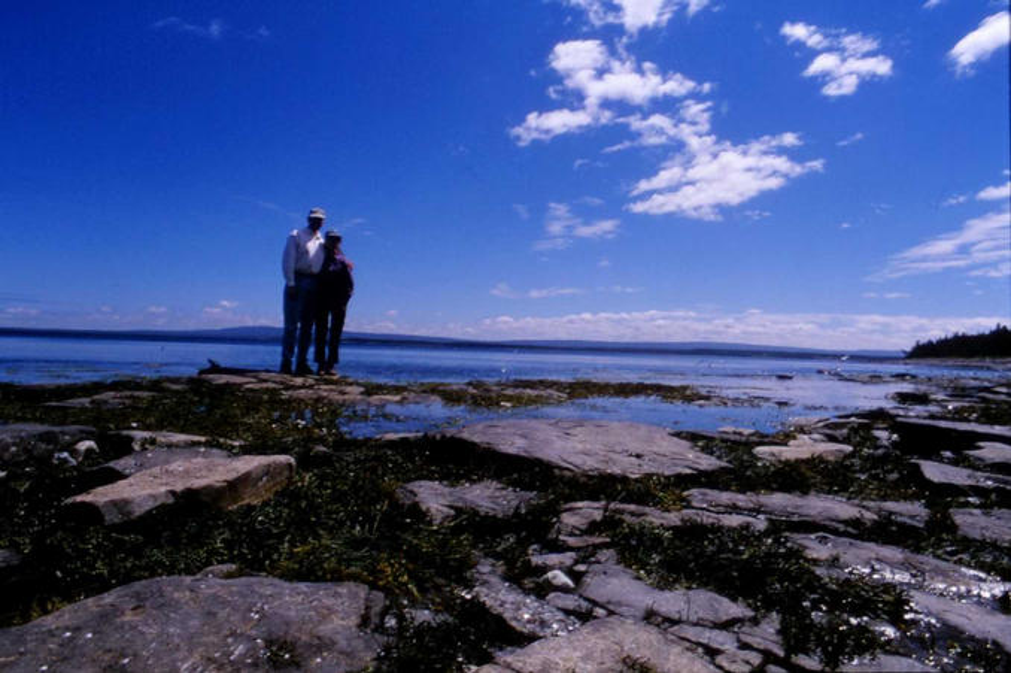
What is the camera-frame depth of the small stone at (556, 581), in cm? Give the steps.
Edges: (545, 573), (574, 588)
Real size across the line of sight ≈ 17.5 cm
Apparent size = sqrt((574 - 545)^2 + (588 - 573)^2) = 33 px
Focal length ≈ 550 px
Depth = focal length * real size / apparent size = 550 * 17.5 / 33 = 291.7 cm
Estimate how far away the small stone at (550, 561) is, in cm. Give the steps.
Edges: (529, 562), (577, 559)
Real size across the line of sight ≈ 27.9 cm
Apparent size = sqrt((577 - 529)^2 + (562 - 559)^2) = 48 px
Depth = focal length * real size / apparent size = 550 * 27.9 / 48 = 319.7 cm
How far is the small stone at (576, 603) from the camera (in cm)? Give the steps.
Edges: (549, 594), (604, 616)
Real size across the line of sight ≈ 29.4 cm
Apparent size = sqrt((604 - 549)^2 + (616 - 594)^2) = 59 px
Depth = focal length * real size / apparent size = 550 * 29.4 / 59 = 274.1 cm
